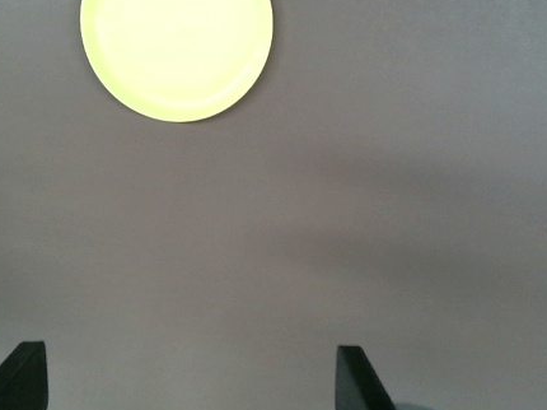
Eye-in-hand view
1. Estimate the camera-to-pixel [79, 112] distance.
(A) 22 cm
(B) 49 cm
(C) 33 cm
(B) 49 cm
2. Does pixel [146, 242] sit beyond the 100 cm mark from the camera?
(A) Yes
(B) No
(B) No
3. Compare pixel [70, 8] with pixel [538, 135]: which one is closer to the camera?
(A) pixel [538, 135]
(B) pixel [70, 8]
(B) pixel [70, 8]
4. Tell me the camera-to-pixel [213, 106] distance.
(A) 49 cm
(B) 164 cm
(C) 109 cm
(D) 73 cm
(A) 49 cm
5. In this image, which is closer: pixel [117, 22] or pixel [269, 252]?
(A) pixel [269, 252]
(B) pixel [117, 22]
(B) pixel [117, 22]
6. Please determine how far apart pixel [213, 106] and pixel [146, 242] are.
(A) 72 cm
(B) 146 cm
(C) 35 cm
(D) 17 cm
(D) 17 cm
